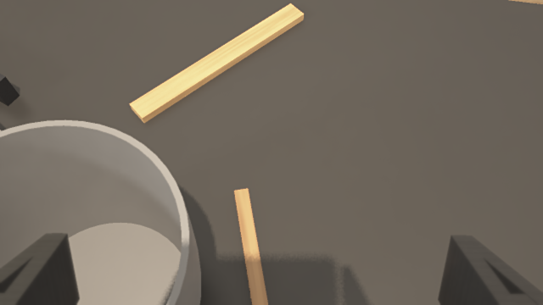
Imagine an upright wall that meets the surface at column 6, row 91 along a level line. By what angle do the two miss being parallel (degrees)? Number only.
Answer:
0
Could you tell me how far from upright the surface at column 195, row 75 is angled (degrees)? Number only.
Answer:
90
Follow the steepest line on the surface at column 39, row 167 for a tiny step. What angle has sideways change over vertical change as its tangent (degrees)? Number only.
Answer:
2
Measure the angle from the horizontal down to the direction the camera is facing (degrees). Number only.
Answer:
60
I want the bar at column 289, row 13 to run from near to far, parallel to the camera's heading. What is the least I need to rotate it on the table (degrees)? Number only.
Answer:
45
